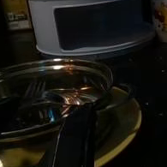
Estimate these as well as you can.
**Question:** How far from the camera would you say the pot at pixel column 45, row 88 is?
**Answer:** about 15.3 in

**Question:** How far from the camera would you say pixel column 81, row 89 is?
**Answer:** about 14.4 in

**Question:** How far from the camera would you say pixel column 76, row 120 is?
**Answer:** about 3.9 in

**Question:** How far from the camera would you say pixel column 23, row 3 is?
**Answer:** about 34.8 in

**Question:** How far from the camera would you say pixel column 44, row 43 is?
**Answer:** about 24.7 in

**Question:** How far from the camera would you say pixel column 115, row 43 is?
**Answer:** about 23.8 in

